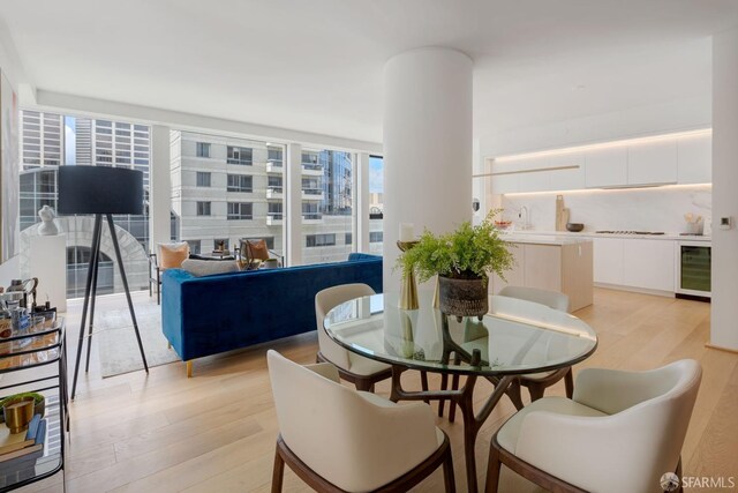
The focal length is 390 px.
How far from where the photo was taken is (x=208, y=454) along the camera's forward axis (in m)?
1.97

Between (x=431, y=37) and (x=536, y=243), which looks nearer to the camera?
(x=431, y=37)

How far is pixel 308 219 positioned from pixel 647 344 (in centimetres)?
565

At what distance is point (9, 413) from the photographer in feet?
5.32

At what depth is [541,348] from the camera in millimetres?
1530

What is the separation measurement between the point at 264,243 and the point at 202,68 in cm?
283

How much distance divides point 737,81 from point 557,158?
3473 mm

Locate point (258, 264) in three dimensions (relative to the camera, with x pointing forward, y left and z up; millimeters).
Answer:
(5082, 1441, -241)

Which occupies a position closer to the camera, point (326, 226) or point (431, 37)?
point (431, 37)

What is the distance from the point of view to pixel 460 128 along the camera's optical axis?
3664 mm

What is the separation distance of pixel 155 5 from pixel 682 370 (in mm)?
3779

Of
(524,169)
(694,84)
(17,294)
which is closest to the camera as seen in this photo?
(17,294)

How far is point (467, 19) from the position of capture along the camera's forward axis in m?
3.07

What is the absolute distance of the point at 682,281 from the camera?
208 inches

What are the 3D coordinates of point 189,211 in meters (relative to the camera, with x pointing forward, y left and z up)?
(6.22, 2.87, 0.55)

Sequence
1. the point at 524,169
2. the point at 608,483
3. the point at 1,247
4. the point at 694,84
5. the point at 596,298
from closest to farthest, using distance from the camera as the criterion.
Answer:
the point at 608,483
the point at 1,247
the point at 694,84
the point at 596,298
the point at 524,169

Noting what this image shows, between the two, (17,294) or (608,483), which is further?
(17,294)

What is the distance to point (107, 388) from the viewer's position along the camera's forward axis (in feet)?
8.89

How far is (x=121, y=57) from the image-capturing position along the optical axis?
3.80 meters

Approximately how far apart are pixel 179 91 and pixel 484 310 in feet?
15.6

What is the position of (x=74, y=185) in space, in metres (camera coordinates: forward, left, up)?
(2.51, 1.90, 0.39)

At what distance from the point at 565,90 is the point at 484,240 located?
408 cm

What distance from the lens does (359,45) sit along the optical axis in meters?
3.53
